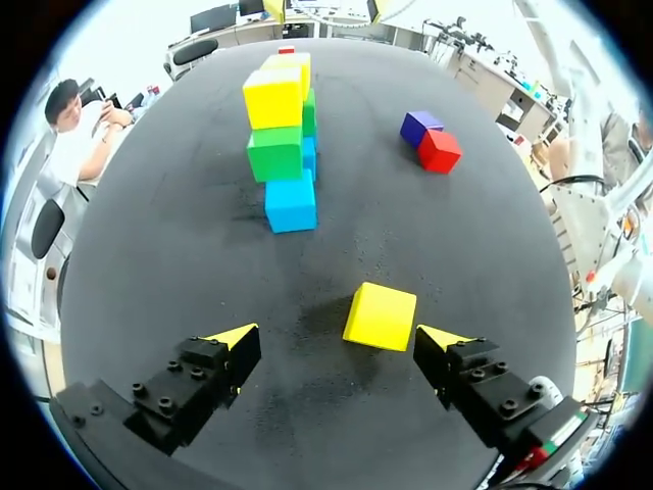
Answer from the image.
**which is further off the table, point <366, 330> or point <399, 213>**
Of point <366, 330> and point <399, 213>, point <366, 330> is higher.

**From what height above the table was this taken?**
The camera is 134 mm above the table.

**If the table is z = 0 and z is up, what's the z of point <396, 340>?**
Point <396, 340> is 29 mm above the table.

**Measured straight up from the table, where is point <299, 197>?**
Point <299, 197> is 30 mm above the table.

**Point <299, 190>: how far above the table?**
Measured up from the table, point <299, 190> is at 30 mm.

